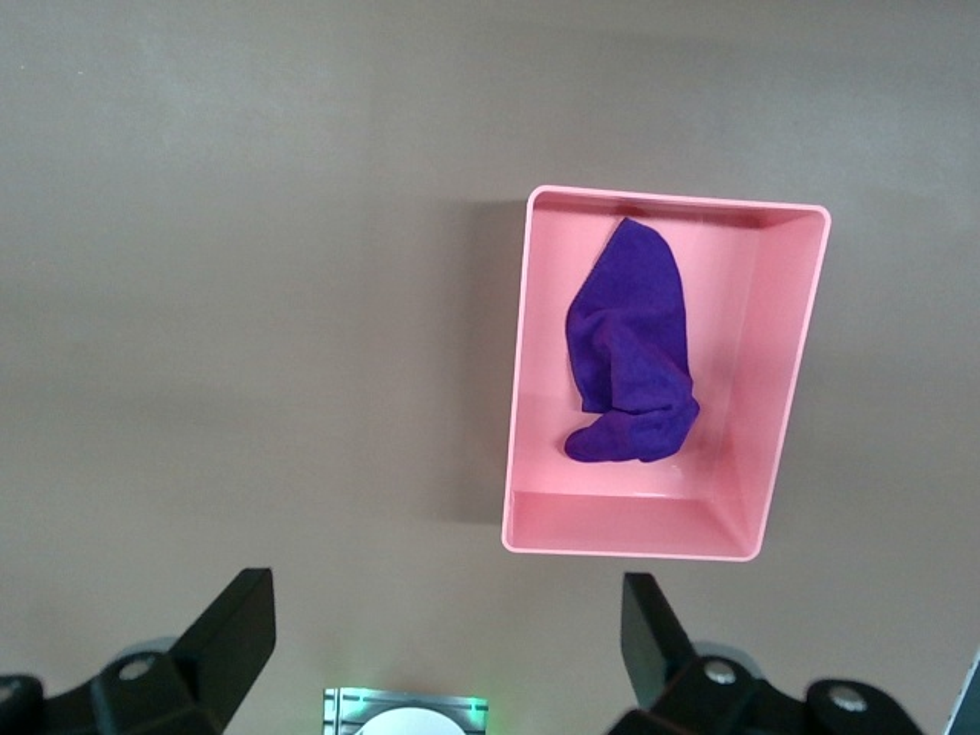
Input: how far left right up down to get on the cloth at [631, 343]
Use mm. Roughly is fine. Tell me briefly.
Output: Jog 143 millimeters to the right and 39 millimeters up.
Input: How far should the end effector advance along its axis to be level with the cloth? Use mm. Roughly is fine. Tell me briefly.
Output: 393 millimeters in the pointing direction.
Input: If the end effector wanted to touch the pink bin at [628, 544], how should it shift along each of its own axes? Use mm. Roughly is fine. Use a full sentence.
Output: Go 141 millimeters to the right, 149 millimeters down and 376 millimeters forward.
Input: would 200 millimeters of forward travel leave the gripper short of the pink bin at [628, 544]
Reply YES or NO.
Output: YES
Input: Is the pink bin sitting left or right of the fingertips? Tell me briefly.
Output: From what I can see, right.
